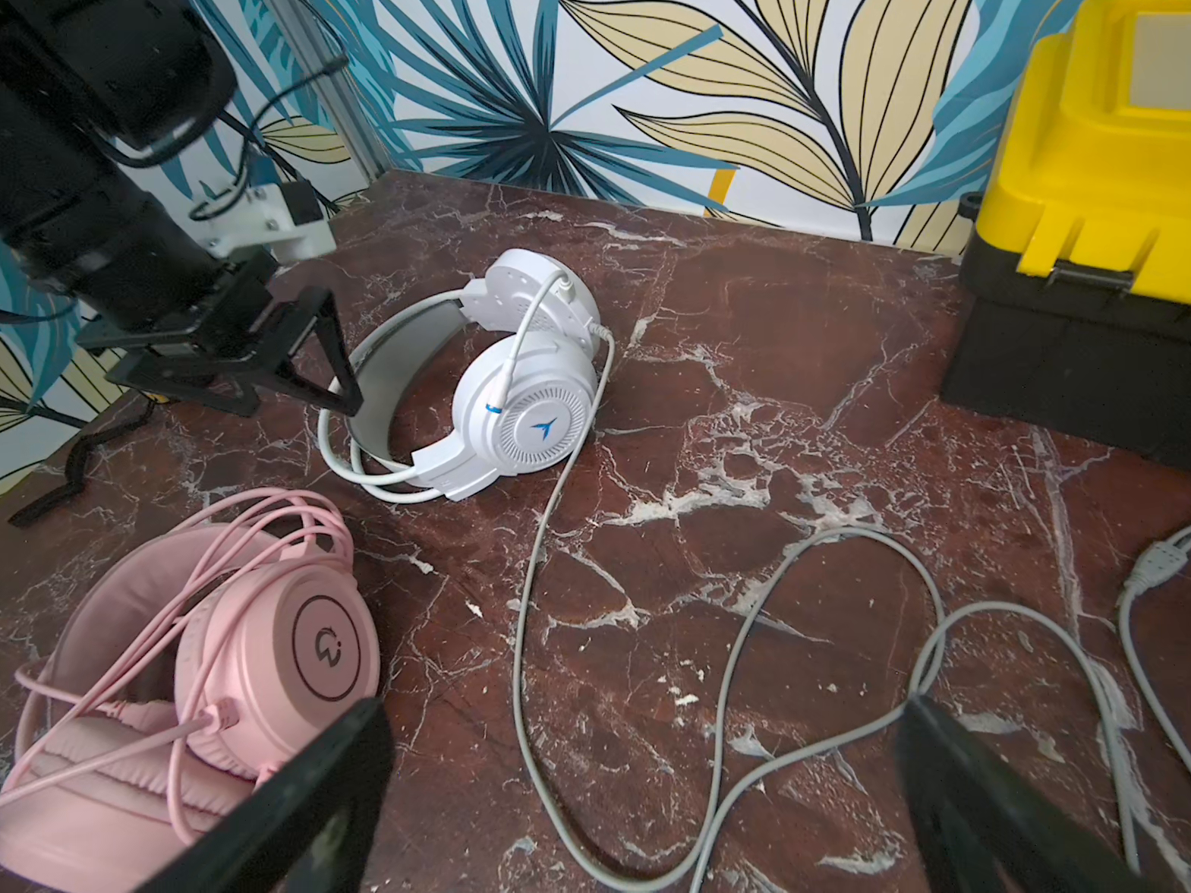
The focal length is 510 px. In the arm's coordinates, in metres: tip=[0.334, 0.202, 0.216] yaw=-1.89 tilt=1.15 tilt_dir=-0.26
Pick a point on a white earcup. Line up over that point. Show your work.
White earcup: pixel (524, 408)
Going straight down, the gripper lands at: (691, 813)
Gap right in the image ≈ -0.086 m
Gap up in the image ≈ 0.189 m
Image right, in the arm's axes = (cos(yaw), sin(yaw)) = (cos(-1.89), sin(-1.89)) = (-0.314, -0.949)
Image up, in the arm's axes = (-sin(yaw), cos(yaw)) = (0.949, -0.314)
Move = gap right × image right + gap up × image up = -0.086 × (-0.314, -0.949) + 0.189 × (0.949, -0.314) = (0.206, 0.022) m
Target = tip + move = (0.334, 0.202) + (0.206, 0.022) = (0.540, 0.224) m
Length of the move = √(0.206² + 0.022²) = 0.207 m
Lined up before moving (within 0.02 m)? 0.207 ≥ 0.02, so no
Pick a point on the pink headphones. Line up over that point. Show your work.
Pink headphones: pixel (254, 652)
Going straight down, the gripper lands at: (691, 813)
Gap right in the image ≈ -0.189 m
Gap up in the image ≈ 0.053 m
Image right, in the arm's axes = (cos(yaw), sin(yaw)) = (cos(-1.89), sin(-1.89)) = (-0.314, -0.949)
Image up, in the arm's axes = (-sin(yaw), cos(yaw)) = (0.949, -0.314)
Move = gap right × image right + gap up × image up = -0.189 × (-0.314, -0.949) + 0.053 × (0.949, -0.314) = (0.110, 0.163) m
Target = tip + move = (0.334, 0.202) + (0.110, 0.163) = (0.444, 0.365) m
Length of the move = √(0.110² + 0.163²) = 0.197 m
Lined up before moving (within 0.02 m)? 0.197 ≥ 0.02, so no
